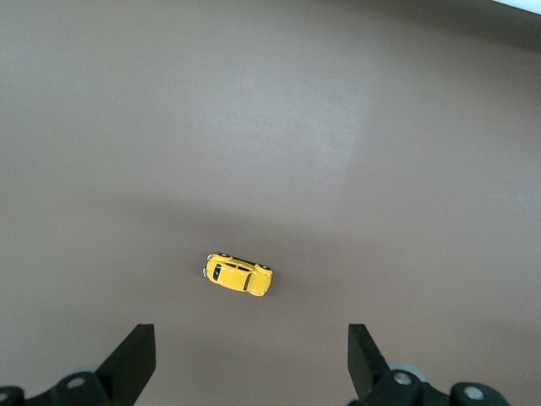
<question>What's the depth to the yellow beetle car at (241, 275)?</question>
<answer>That's 0.51m.</answer>
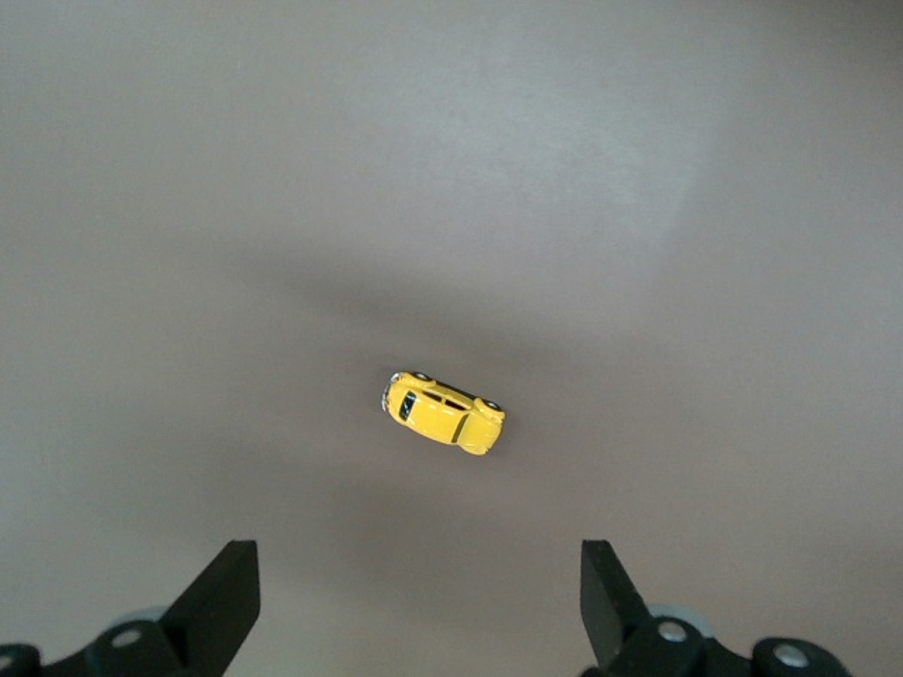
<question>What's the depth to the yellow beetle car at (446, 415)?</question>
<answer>That's 0.47m.</answer>
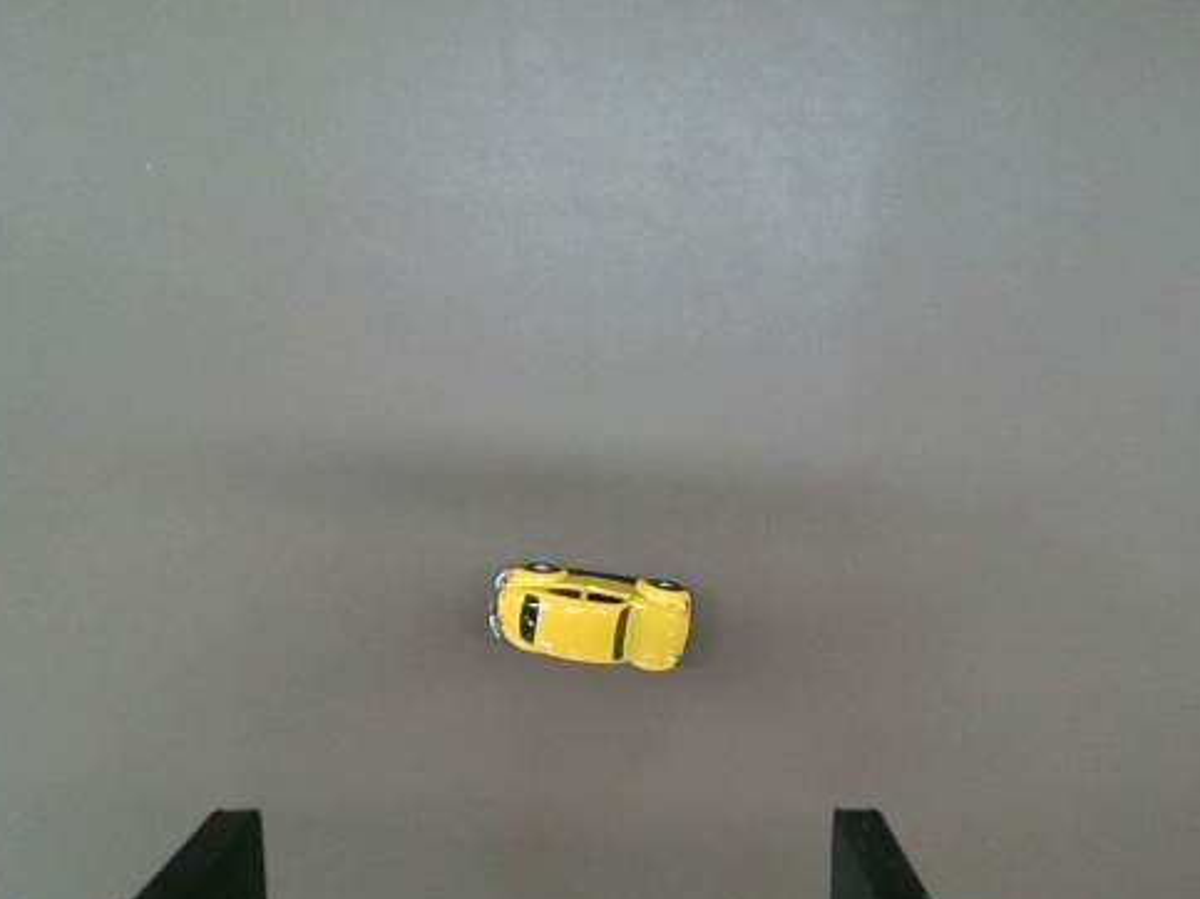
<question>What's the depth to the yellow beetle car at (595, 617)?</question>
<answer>That's 0.51m.</answer>
